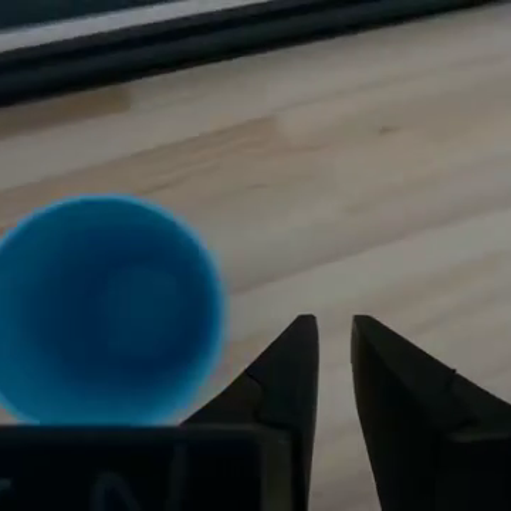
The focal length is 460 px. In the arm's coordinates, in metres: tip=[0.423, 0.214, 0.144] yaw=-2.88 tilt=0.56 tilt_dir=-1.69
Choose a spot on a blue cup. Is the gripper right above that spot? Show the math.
Blue cup: at (98, 308)
Spot straight below the gripper: (248, 339)
Offset right in the picture ≈ -0.079 m
Offset up in the picture ≈ 0.015 m
Picture right, in the arm's axes = (cos(yaw), sin(yaw)) = (cos(-2.88), sin(-2.88)) = (-0.966, -0.259)
Picture up, in the arm's axes = (-sin(yaw), cos(yaw)) = (0.259, -0.966)
Move = offset right × picture right + offset up × picture up = -0.079 × (-0.966, -0.259) + 0.015 × (0.259, -0.966) = (0.080, 0.006) m
New position = tip + move = (0.423, 0.214) + (0.080, 0.006) = (0.503, 0.220) m
Distance to move = √(0.080² + 0.006²) = 0.080 m
Lined up (within 0.02 m)? 0.080 ≥ 0.02, so no
